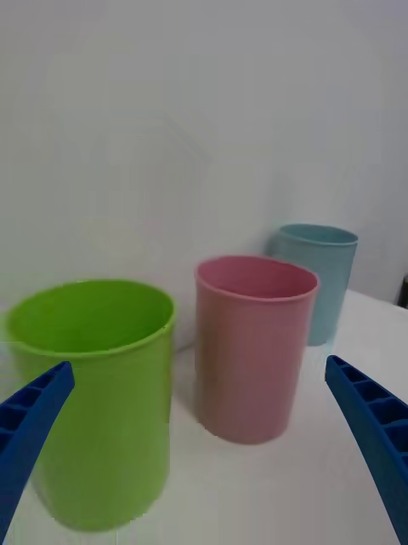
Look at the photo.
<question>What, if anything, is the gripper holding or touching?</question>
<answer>The gripper isn't holding anything.</answer>
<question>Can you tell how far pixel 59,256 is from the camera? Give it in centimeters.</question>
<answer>44.6 cm</answer>
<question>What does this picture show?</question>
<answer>A green, a pink and a light blue bin stand on a white surface in front of a plain pale wall, with dark blue gripper fingers at the left and right edges.</answer>
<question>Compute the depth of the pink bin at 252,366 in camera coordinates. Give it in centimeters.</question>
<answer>40.9 cm</answer>
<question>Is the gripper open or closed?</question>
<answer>The gripper is open.</answer>
